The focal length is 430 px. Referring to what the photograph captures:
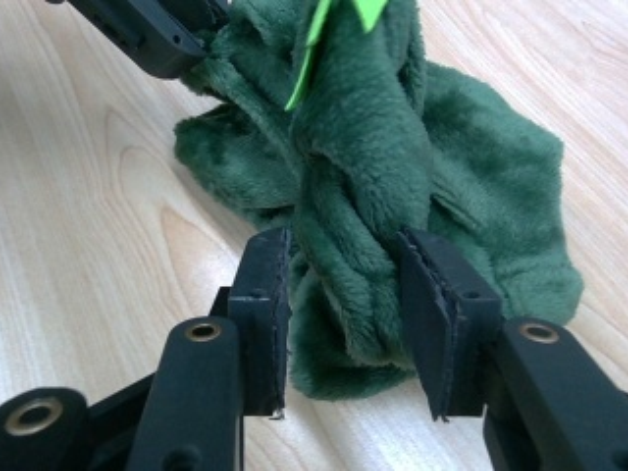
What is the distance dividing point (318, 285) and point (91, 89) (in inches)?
7.23

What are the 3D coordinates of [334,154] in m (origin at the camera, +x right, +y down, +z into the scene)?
(0.006, -0.024, 0.124)

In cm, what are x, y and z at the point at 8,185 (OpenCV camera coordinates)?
(-14.3, -2.3, 19.6)

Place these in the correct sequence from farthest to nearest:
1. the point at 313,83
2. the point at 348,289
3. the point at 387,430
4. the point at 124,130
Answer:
1. the point at 124,130
2. the point at 387,430
3. the point at 313,83
4. the point at 348,289

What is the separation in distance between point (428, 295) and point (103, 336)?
13.6 cm

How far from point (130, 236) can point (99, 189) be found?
3.2 cm

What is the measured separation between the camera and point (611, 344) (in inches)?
6.79

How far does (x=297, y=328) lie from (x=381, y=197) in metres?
0.052

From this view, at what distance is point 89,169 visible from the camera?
202 mm

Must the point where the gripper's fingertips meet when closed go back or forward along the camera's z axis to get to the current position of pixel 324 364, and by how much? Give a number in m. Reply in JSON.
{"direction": "forward", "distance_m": 0.024}

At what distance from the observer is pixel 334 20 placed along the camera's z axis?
0.117m

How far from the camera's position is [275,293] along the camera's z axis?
0.077m

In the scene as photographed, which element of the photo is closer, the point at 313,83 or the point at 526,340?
the point at 526,340

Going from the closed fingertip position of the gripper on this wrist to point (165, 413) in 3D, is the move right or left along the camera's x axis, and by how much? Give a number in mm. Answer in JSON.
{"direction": "left", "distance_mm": 26}

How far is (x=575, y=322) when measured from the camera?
0.176m

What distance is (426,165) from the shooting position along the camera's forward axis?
0.365 ft

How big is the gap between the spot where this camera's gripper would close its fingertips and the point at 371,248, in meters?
0.012

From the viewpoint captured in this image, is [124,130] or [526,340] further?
[124,130]

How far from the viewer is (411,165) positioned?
0.105 meters

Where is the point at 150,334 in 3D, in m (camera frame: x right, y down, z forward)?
(-0.064, 0.039, 0.166)

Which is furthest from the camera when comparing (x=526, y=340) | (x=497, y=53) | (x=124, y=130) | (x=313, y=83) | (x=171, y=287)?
(x=497, y=53)

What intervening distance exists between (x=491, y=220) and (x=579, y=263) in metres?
0.079

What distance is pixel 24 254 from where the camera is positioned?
0.180 meters

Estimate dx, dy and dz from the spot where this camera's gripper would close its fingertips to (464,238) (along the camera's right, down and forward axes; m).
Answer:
(0.042, -0.005, 0.028)

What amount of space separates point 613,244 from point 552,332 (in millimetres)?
160

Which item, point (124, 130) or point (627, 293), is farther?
point (124, 130)

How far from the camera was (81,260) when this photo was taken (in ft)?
0.590
